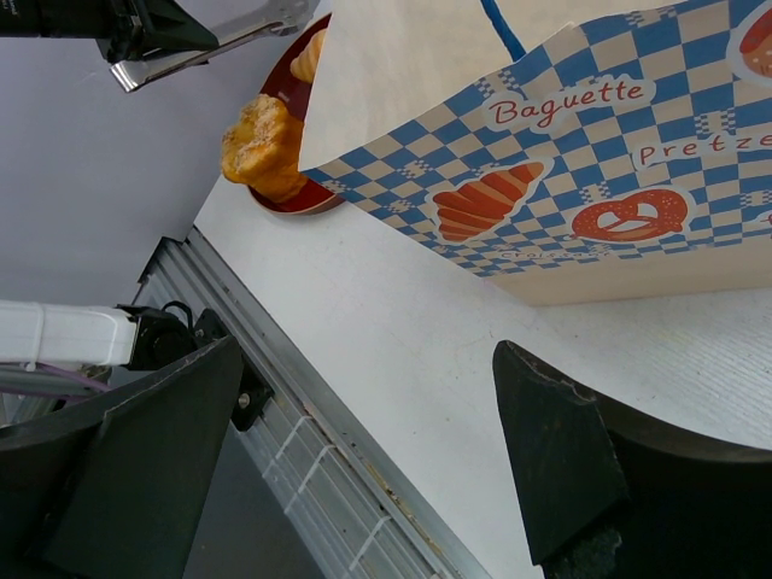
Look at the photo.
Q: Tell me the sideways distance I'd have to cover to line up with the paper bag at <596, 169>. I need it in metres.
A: 0.093 meters to the right
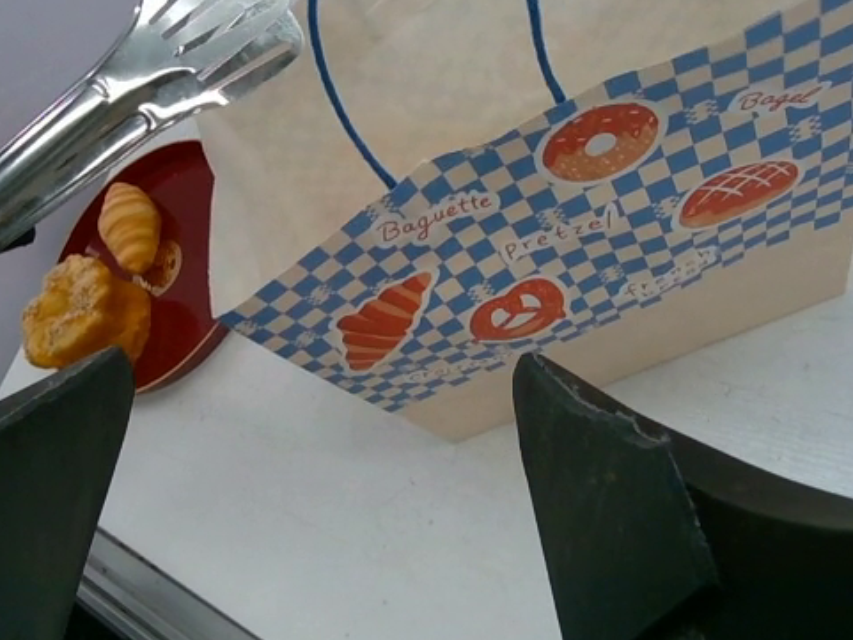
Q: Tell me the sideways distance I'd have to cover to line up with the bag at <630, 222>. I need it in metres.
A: 0.135 meters to the right
